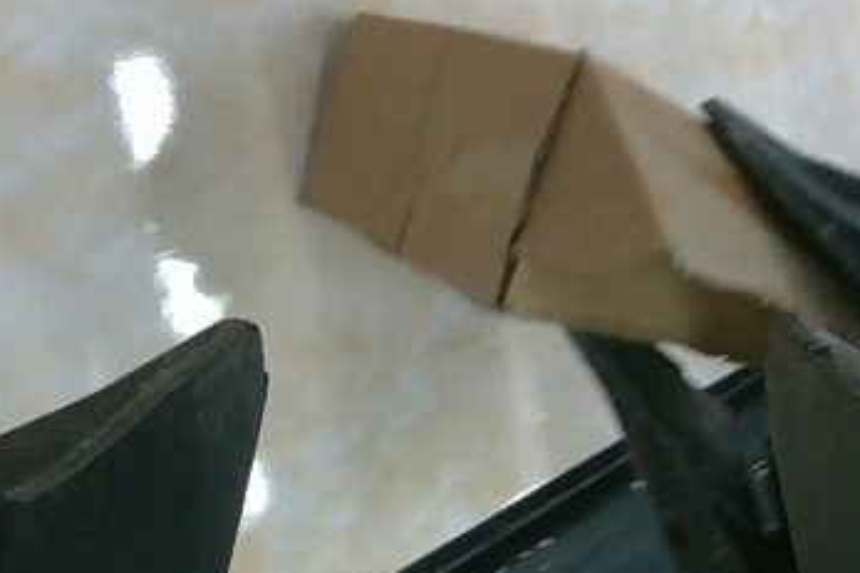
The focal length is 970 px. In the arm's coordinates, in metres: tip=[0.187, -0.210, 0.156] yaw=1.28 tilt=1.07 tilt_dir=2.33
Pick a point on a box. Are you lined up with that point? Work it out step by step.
Box: pixel (516, 169)
Spot straight below the gripper: (143, 284)
Offset right in the image: about 0.052 m
Offset up in the image: about 0.029 m
Image right, in the arm's axes = (cos(yaw), sin(yaw)) = (cos(1.28), sin(1.28)) = (0.287, 0.958)
Image up, in the arm's axes = (-sin(yaw), cos(yaw)) = (-0.958, 0.287)
Move = offset right * image right + offset up * image up = 0.052 * (0.287, 0.958) + 0.029 * (-0.958, 0.287) = (-0.013, 0.058) m
Target = tip + move = (0.187, -0.210) + (-0.013, 0.058) = (0.174, -0.152) m
Distance to move = sqrt((-0.013)^2 + 0.058^2) = 0.059 m
Lined up (within 0.02 m)? 0.059 >= 0.02, so no
